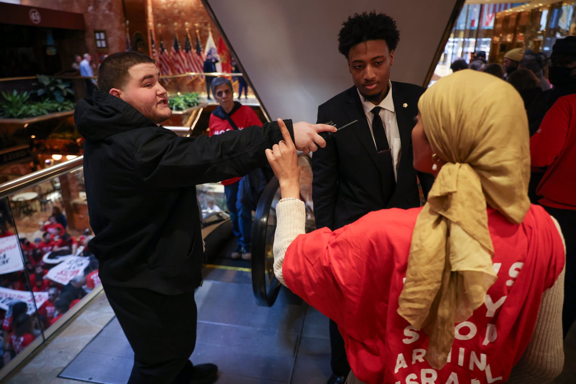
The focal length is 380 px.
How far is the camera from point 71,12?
11430 millimetres

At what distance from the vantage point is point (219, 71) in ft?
46.2

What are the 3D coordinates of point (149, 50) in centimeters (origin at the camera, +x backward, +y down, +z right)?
(-1307, -491, -480)

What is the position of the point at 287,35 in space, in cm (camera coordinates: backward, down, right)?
(-283, -117, 0)

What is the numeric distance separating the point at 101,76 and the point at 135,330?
111cm

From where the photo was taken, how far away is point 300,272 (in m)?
1.06

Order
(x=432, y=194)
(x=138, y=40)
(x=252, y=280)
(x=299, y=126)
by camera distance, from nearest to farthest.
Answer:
(x=432, y=194)
(x=299, y=126)
(x=252, y=280)
(x=138, y=40)

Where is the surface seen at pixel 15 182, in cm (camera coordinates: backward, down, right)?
(-221, -6, -159)

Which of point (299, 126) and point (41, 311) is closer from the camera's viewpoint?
point (299, 126)

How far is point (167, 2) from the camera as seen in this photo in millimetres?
13469

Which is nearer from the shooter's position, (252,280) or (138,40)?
(252,280)

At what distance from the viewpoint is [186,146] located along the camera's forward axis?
1.37 meters

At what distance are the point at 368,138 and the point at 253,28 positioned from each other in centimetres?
157

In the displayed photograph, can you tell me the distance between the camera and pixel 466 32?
6.22m

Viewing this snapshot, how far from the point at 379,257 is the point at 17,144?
9.85m

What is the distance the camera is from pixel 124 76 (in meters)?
1.51

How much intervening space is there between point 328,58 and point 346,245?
2.29 metres

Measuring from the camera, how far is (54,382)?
2229mm

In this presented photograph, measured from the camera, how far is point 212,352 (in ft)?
8.00

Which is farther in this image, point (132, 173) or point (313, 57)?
point (313, 57)

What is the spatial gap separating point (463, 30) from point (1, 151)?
9.44m

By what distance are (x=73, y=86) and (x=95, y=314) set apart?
9.86 metres

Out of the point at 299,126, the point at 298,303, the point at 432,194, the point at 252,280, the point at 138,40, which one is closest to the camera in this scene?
the point at 432,194
